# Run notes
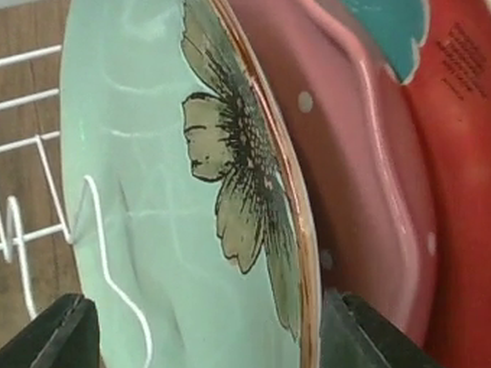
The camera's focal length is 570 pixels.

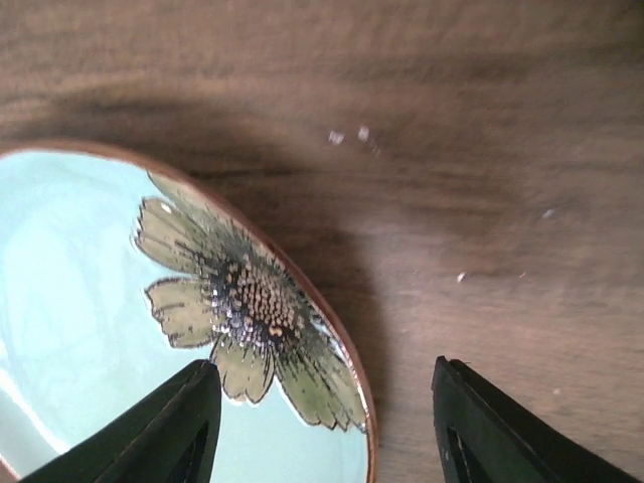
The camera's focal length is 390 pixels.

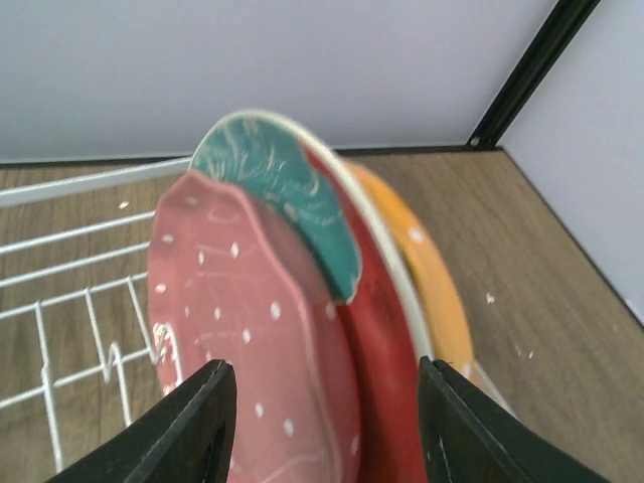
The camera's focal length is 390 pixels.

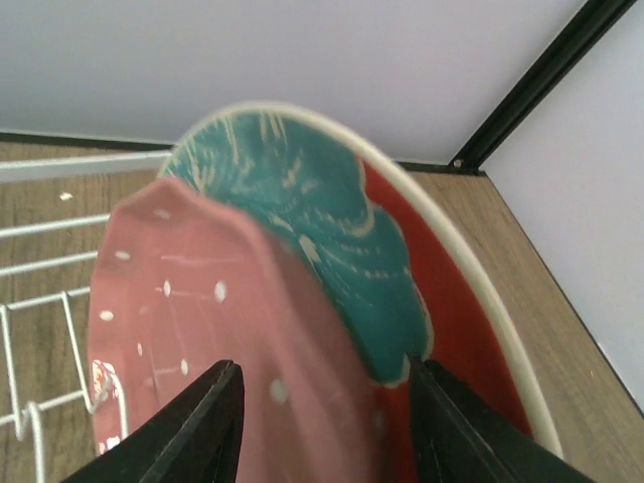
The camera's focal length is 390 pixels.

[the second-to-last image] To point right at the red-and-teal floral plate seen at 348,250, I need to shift 0.8cm right and 0.8cm up.
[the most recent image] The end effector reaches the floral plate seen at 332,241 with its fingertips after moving 0.2cm right, 2.2cm up and 3.3cm forward.
